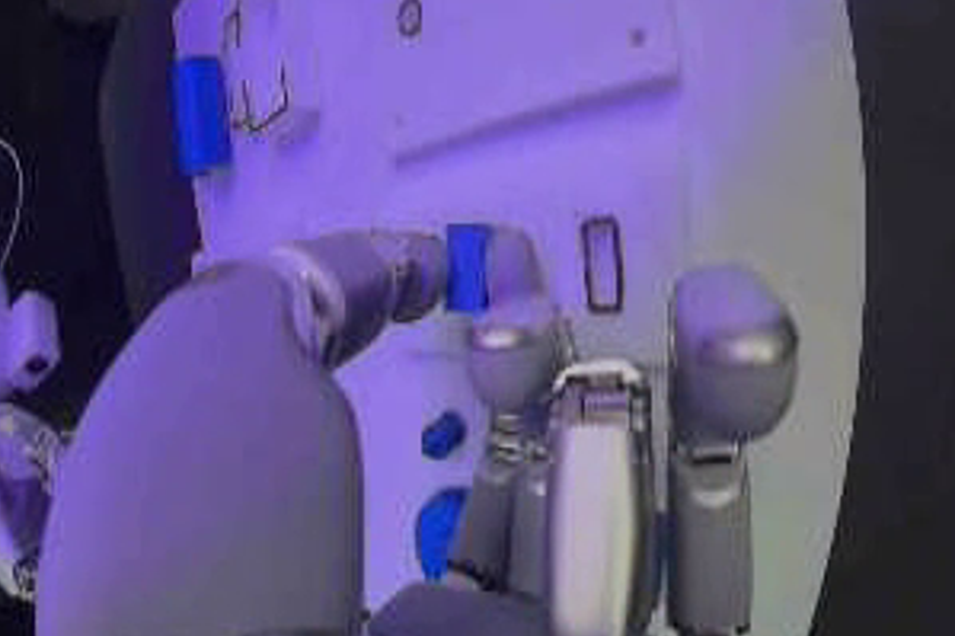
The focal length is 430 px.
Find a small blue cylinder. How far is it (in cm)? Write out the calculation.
Pixel: (196, 81)
Edges: (197, 55), (204, 170)
Span in pixels = √((204 − 197)² + (170 − 55)²) = 115 px
Real span ≈ 6.1 cm
Distance = focal length × real span ÷ span in pixels = 430 × 6.1 ÷ 115 = 22.8 cm
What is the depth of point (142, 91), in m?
0.38
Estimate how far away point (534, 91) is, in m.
0.13
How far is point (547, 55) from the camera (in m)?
0.12
